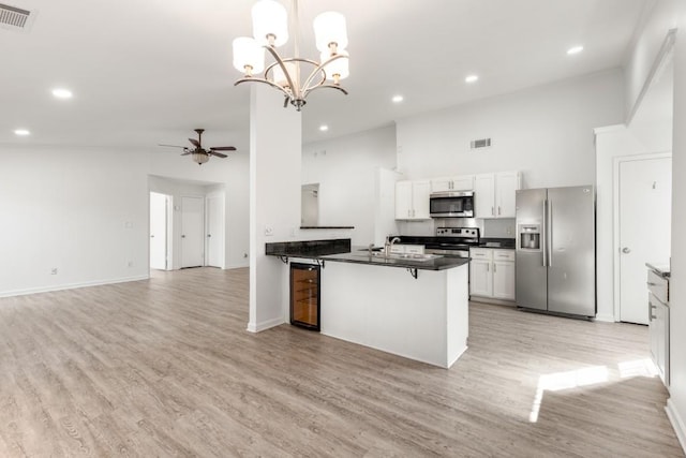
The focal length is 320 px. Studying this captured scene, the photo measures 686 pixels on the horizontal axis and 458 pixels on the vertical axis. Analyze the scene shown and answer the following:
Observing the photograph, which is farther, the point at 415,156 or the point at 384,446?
the point at 415,156

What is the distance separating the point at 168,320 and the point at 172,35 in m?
3.39

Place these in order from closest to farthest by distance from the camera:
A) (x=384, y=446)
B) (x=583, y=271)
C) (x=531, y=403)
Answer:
1. (x=384, y=446)
2. (x=531, y=403)
3. (x=583, y=271)

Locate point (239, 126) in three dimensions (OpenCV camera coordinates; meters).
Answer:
(-1.95, -1.94, 6.04)

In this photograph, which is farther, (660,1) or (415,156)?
(415,156)

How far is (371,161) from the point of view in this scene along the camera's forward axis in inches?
289

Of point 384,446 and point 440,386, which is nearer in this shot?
point 384,446

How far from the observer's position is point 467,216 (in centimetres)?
530

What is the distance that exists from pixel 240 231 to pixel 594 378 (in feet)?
28.1

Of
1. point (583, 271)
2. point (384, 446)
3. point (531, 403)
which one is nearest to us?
point (384, 446)

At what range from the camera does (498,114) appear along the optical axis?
5.42m

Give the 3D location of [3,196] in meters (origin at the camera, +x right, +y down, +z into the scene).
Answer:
(-6.28, -0.59, 5.93)

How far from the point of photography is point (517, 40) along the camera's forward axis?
11.6 ft

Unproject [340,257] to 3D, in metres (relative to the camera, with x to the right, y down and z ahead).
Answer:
(-0.03, 0.31, 3.39)

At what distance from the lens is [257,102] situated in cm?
380

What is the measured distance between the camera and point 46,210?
6.35m

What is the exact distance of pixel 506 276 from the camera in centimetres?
489

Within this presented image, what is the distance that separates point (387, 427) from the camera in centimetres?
201

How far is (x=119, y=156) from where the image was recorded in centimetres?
718

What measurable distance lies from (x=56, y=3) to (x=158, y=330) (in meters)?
3.30

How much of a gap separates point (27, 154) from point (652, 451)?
9.33 metres

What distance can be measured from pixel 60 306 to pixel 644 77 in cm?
814

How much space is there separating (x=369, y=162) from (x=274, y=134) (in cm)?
367
